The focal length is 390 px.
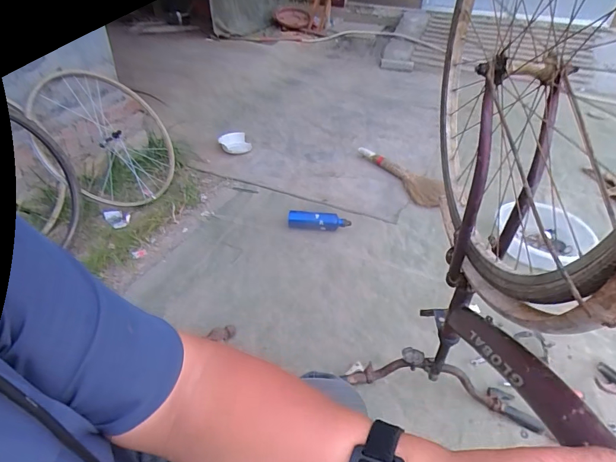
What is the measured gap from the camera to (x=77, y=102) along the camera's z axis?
1572 millimetres

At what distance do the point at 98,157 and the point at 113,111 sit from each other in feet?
0.77

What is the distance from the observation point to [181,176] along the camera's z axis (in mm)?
1912

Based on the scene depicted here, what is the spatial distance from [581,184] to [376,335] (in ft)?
4.15

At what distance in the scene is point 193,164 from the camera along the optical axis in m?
1.99

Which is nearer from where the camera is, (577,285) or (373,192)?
(577,285)

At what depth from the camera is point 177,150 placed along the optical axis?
1.98 m

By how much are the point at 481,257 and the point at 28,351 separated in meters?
0.64

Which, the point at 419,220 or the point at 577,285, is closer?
the point at 577,285

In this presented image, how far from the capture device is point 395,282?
136.3cm

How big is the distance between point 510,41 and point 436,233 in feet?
3.75

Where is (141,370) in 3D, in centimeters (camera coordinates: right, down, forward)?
(-11.1, 9.3, 26.1)

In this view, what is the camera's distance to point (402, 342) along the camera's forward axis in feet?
3.87

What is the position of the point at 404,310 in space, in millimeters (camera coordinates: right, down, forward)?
(310, 257, 1257)

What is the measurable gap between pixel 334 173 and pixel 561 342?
3.807 feet

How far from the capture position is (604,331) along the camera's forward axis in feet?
3.82

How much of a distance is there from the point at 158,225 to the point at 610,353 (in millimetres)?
1538

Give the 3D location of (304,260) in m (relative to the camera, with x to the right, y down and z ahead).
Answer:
(-0.012, 0.111, 1.443)

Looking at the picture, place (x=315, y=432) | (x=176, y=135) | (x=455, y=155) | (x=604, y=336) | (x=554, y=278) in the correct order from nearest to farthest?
1. (x=315, y=432)
2. (x=554, y=278)
3. (x=455, y=155)
4. (x=604, y=336)
5. (x=176, y=135)

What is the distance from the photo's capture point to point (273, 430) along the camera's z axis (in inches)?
11.18

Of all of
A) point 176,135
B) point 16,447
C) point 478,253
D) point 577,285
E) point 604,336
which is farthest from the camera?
point 176,135

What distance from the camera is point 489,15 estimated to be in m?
0.74
